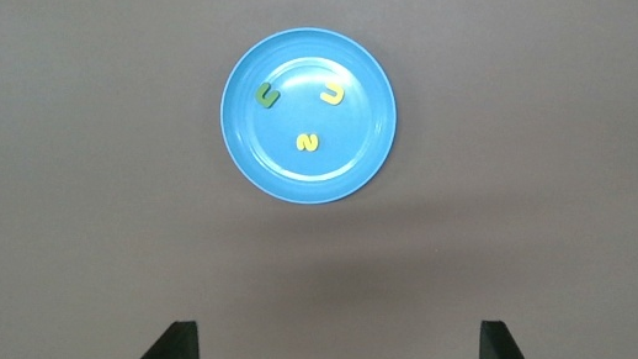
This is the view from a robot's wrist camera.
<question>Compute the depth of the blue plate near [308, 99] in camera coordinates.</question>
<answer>55.1 centimetres</answer>
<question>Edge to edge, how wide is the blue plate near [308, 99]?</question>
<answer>19.6 centimetres</answer>
